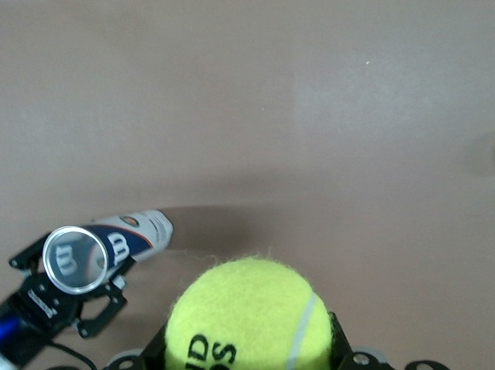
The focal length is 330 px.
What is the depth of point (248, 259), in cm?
14.0
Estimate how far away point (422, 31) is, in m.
0.469
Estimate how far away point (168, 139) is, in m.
0.536
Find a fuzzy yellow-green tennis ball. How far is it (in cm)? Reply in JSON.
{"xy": [249, 333], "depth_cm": 10.7}
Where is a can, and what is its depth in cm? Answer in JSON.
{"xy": [69, 253], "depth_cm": 34.7}
